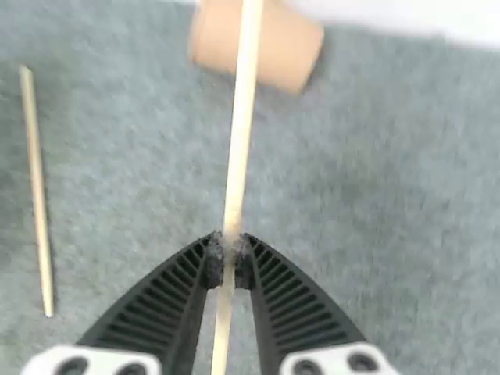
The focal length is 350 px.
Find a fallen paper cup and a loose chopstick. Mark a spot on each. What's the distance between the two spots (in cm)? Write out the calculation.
Fallen paper cup: at (285, 48), depth ≈ 25.8 cm
Loose chopstick: at (36, 188), depth ≈ 26.2 cm
Difference across the image ≈ 20.9 cm
Depth difference = 26.2 - 25.8 = 0.4 cm
Straight-line distance = √(difference across the image² + depth difference²) = √(20.9² + 0.4²) = 20.9 cm
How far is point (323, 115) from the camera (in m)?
0.28
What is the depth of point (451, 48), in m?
0.29
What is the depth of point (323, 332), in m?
0.09
